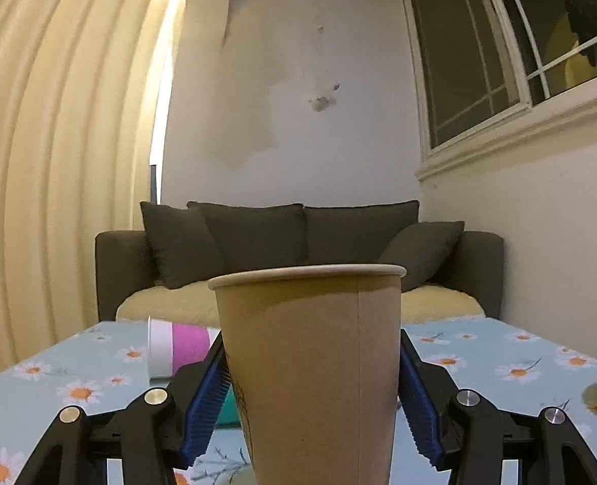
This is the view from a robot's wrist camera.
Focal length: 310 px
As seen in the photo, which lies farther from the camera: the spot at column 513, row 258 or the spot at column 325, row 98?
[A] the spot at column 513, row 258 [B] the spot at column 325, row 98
B
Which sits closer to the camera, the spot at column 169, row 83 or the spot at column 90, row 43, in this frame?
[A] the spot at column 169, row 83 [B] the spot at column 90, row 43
B
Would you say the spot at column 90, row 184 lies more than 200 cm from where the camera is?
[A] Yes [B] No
B
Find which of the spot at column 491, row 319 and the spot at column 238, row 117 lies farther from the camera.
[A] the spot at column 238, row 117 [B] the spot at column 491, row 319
A
